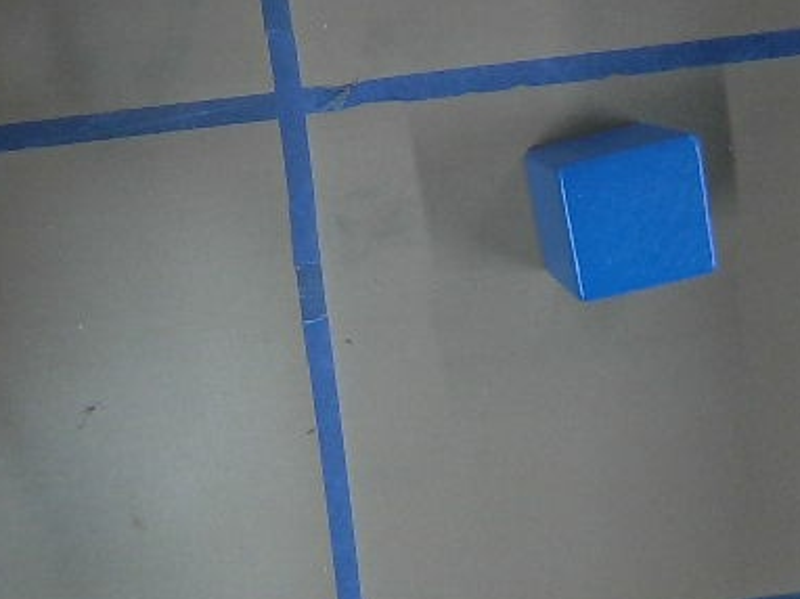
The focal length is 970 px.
Operator: Would you say the block near x=620, y=191 is wider than 10 centimetres? (Y/N)
Robot: N
Operator: How much distance separates the camera from the block near x=620, y=191? [cm] Spell it out.
Robot: thirty-three centimetres
